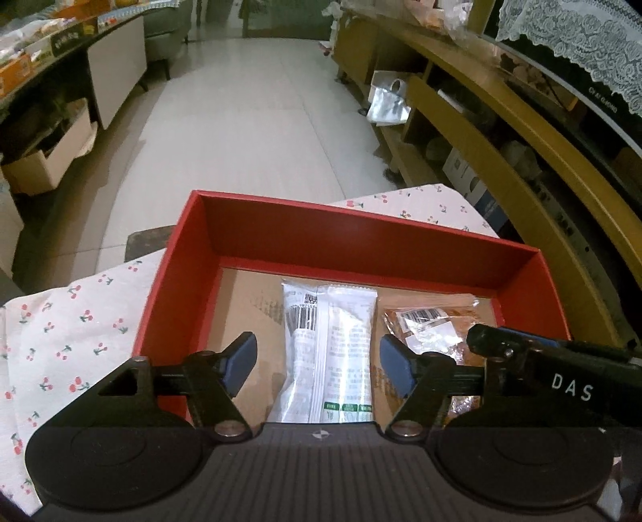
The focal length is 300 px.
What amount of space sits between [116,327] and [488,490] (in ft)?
0.775

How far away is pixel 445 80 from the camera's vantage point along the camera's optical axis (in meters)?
0.512

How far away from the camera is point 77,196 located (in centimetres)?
59.9

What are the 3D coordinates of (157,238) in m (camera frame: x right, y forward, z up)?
(-0.161, 0.263, 0.033)

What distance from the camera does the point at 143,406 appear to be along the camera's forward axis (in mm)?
60

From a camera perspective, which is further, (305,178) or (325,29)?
(325,29)

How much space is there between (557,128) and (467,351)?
0.450 meters

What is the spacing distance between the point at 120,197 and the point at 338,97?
919 mm

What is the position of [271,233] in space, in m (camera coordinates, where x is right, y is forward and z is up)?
(-0.035, 0.208, 0.027)

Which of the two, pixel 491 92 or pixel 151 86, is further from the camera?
pixel 151 86

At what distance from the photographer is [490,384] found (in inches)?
2.96

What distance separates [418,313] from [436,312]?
1.5 centimetres

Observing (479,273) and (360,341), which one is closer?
(360,341)

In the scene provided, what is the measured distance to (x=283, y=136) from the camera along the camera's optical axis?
2.811 ft

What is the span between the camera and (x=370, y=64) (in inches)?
33.38

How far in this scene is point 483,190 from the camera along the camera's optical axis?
20.19 inches

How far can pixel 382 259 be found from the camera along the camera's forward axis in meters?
0.225

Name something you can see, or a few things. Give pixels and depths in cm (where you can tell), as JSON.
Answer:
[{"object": "cherry-print cloth", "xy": [60, 321]}, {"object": "red box", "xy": [361, 225], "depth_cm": 19.9}, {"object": "white packet", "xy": [333, 345], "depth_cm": 18.1}]
